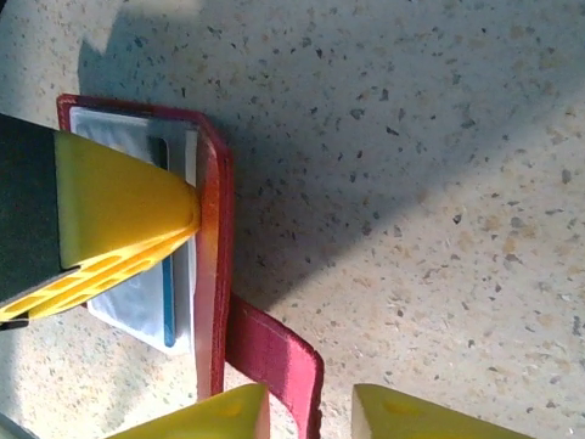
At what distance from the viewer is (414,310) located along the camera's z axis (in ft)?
0.463

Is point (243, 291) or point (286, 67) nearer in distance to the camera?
point (286, 67)

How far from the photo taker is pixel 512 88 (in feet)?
0.369

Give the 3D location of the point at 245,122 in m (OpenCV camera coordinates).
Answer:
(-0.016, -0.033, 0.163)

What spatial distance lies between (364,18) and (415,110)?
29 millimetres

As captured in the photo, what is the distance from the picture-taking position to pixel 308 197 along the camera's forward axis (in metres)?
0.154

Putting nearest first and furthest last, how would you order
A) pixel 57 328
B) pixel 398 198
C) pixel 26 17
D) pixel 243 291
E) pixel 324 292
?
1. pixel 398 198
2. pixel 324 292
3. pixel 243 291
4. pixel 26 17
5. pixel 57 328

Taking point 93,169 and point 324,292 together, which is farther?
point 324,292

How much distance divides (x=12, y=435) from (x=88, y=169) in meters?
0.358

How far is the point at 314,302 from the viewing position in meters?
0.163

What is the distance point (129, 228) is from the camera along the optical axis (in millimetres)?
127

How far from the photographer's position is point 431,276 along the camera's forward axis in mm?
136

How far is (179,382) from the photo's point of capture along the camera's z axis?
221 millimetres

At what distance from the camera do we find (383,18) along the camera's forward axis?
0.127 meters

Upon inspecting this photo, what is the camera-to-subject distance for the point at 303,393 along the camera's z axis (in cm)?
14.5

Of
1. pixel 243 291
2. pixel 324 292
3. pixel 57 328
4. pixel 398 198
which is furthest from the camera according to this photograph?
pixel 57 328

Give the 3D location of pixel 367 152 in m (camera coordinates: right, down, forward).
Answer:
(0.022, -0.019, 0.139)

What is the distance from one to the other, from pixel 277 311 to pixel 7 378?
280 mm

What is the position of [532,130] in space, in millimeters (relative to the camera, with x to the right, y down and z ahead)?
(57, -21, 112)

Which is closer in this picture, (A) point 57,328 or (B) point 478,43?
(B) point 478,43

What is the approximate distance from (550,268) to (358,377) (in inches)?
2.88

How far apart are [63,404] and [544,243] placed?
0.301 metres

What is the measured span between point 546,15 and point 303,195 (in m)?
0.082
